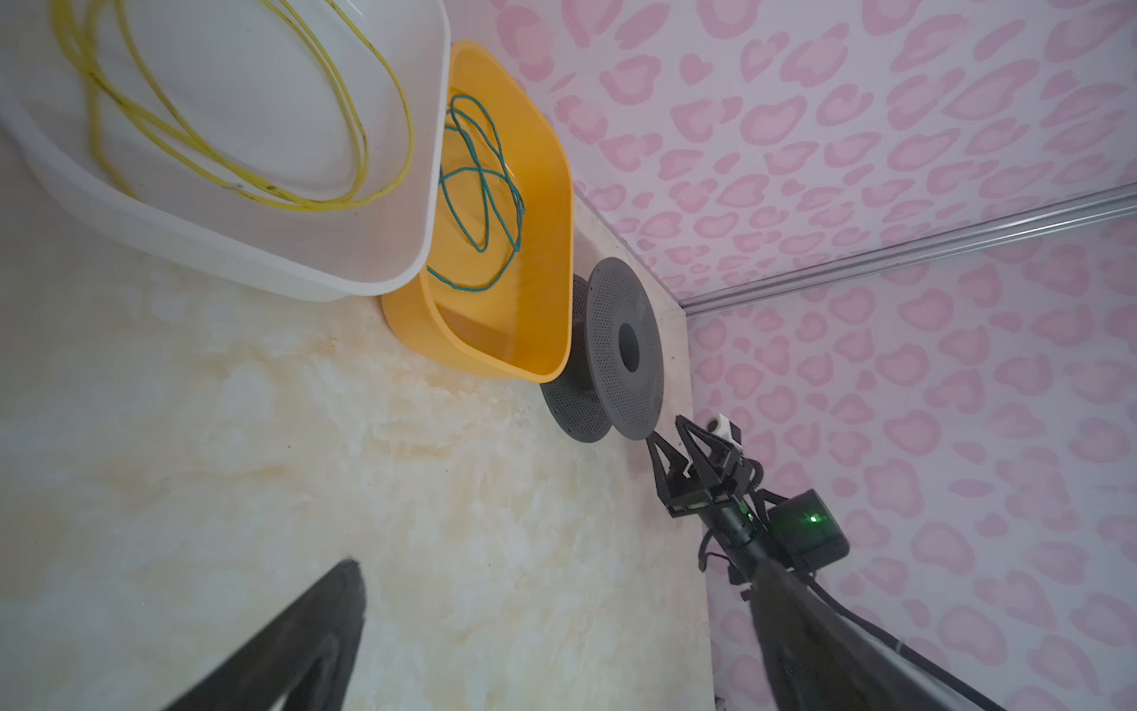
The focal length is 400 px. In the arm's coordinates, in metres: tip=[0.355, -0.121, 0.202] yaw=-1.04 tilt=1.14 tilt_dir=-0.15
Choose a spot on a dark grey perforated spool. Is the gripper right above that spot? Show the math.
Dark grey perforated spool: at (633, 378)
Where the gripper would land: (236, 541)
Offset right in the picture ~ 0.332 m
Offset up in the picture ~ 0.141 m
Picture right, in the arm's axes = (cos(yaw), sin(yaw)) = (cos(-1.04), sin(-1.04)) = (0.506, -0.862)
Picture up, in the arm's axes = (-sin(yaw), cos(yaw)) = (0.862, 0.506)
Move = offset right * picture right + offset up * picture up = 0.332 * (0.506, -0.862) + 0.141 * (0.862, 0.506) = (0.290, -0.215) m
New position = tip + move = (0.355, -0.121) + (0.290, -0.215) = (0.645, -0.336) m
Distance to move = sqrt(0.290**2 + (-0.215)**2) = 0.361 m
Lined up (within 0.02 m)? 0.361 >= 0.02, so no
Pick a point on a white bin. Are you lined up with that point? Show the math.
White bin: at (238, 75)
Where the gripper would land: (236, 541)
Offset right in the picture ~ -0.052 m
Offset up in the picture ~ 0.238 m
Picture right, in the arm's axes = (cos(yaw), sin(yaw)) = (cos(-1.04), sin(-1.04)) = (0.506, -0.862)
Picture up, in the arm's axes = (-sin(yaw), cos(yaw)) = (0.862, 0.506)
Move = offset right * picture right + offset up * picture up = -0.052 * (0.506, -0.862) + 0.238 * (0.862, 0.506) = (0.179, 0.165) m
New position = tip + move = (0.355, -0.121) + (0.179, 0.165) = (0.534, 0.044) m
Distance to move = sqrt(0.179**2 + 0.165**2) = 0.243 m
Lined up (within 0.02 m)? 0.243 >= 0.02, so no
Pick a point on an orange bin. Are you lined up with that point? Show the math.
Orange bin: at (499, 332)
Where the gripper would land: (236, 541)
Offset right in the picture ~ 0.171 m
Offset up in the picture ~ 0.158 m
Picture right, in the arm's axes = (cos(yaw), sin(yaw)) = (cos(-1.04), sin(-1.04)) = (0.506, -0.862)
Picture up, in the arm's axes = (-sin(yaw), cos(yaw)) = (0.862, 0.506)
Move = offset right * picture right + offset up * picture up = 0.171 * (0.506, -0.862) + 0.158 * (0.862, 0.506) = (0.223, -0.067) m
New position = tip + move = (0.355, -0.121) + (0.223, -0.067) = (0.578, -0.188) m
Distance to move = sqrt(0.223**2 + (-0.067)**2) = 0.233 m
Lined up (within 0.02 m)? 0.233 >= 0.02, so no
